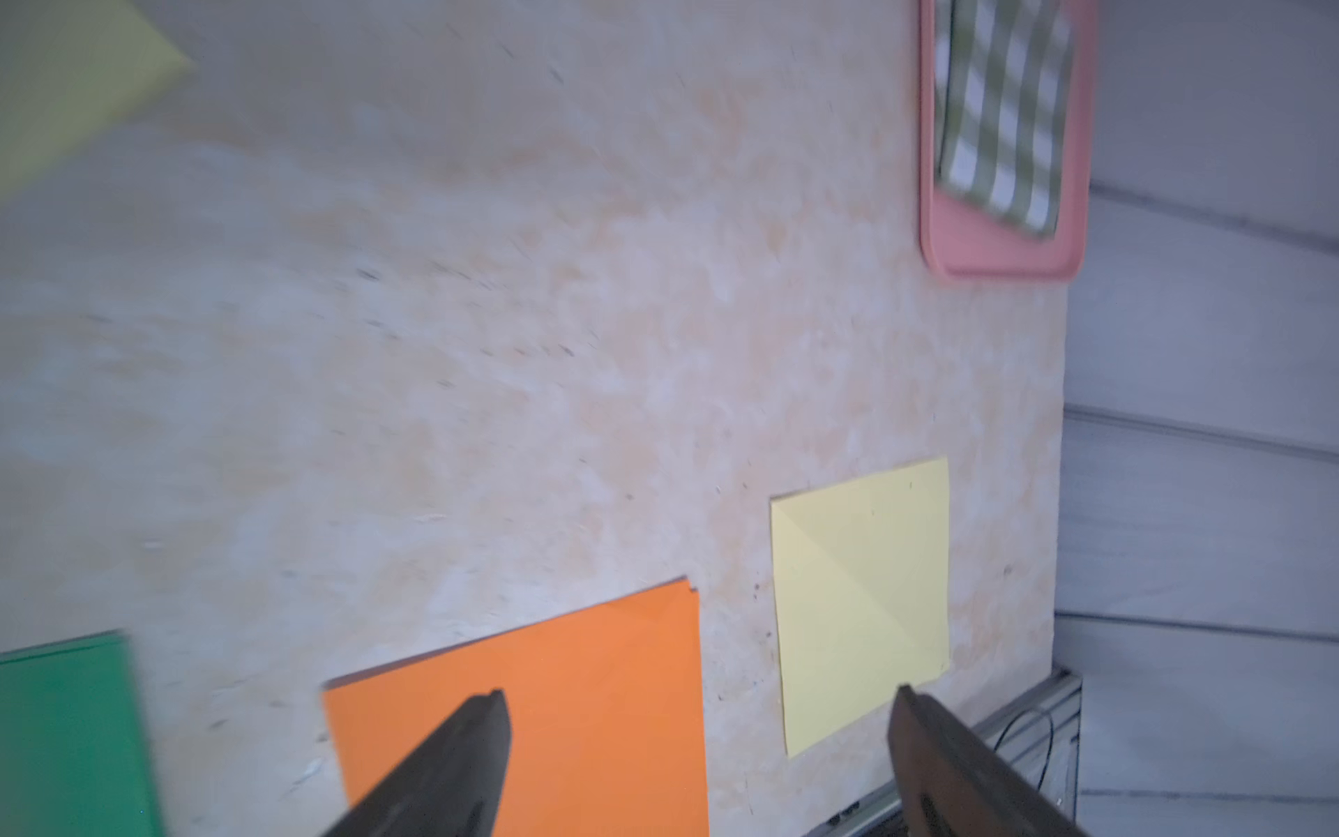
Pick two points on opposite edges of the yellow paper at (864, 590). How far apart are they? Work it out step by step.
Physical span ~ 18.3 cm
Opposite edges: (858, 479), (872, 709)
Span in pixels = sqrt((872 - 858)**2 + (709 - 479)**2) = 230 px
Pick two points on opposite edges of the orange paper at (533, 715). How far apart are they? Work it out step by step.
Physical span ~ 20.4 cm
Opposite edges: (330, 725), (702, 707)
Span in pixels = sqrt((702 - 330)**2 + (725 - 707)**2) = 372 px
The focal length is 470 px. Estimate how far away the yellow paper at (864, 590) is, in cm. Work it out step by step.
Depth = focal length * physical span / span in pixels = 470 * 18.3 / 230 = 37.4 cm
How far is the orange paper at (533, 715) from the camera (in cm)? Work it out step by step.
Depth = focal length * physical span / span in pixels = 470 * 20.4 / 372 = 25.8 cm
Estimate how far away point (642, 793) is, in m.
0.297
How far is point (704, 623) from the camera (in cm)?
30.7
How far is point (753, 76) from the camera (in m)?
0.284
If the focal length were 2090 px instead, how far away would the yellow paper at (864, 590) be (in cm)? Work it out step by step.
Depth = focal length * physical span / span in pixels = 2090 * 18.3 / 230 = 166.3 cm
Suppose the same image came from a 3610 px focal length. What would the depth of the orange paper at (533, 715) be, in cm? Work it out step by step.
Depth = focal length * physical span / span in pixels = 3610 * 20.4 / 372 = 198.0 cm
